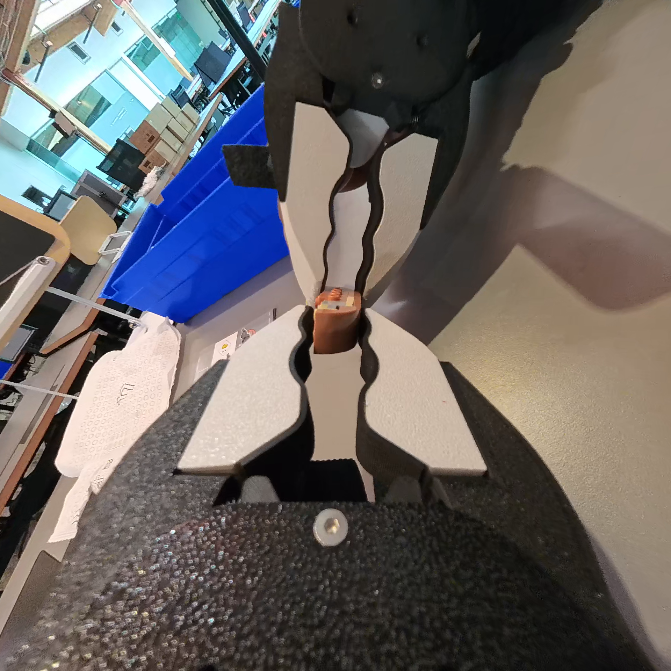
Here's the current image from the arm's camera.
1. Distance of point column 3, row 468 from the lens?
119.2 cm.
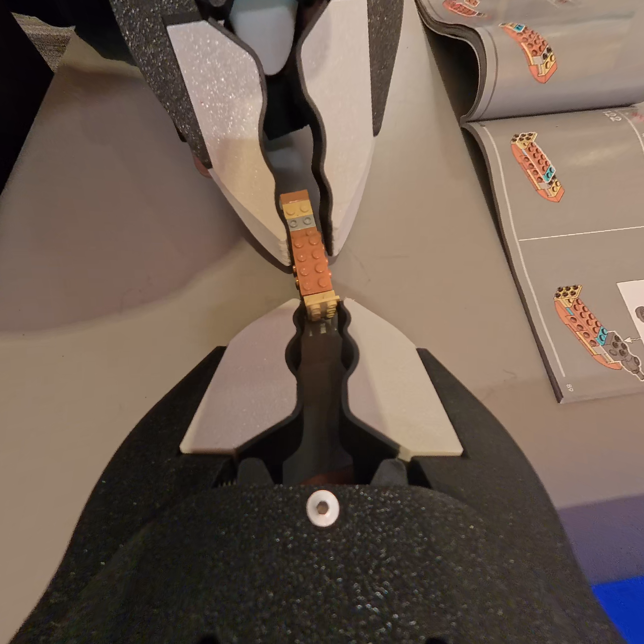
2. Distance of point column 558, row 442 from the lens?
13.8 cm.
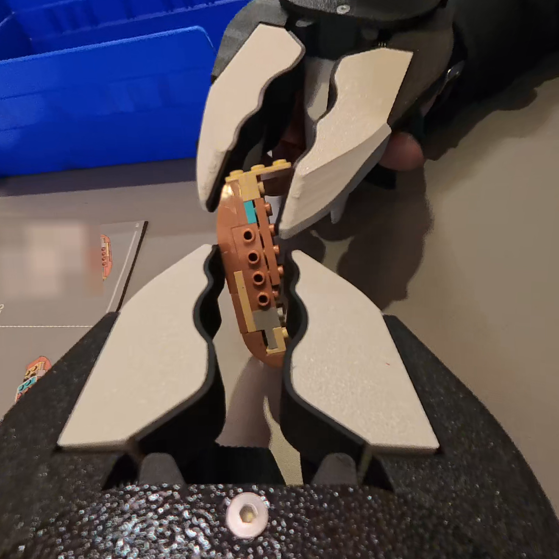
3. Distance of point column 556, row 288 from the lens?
19.8 cm.
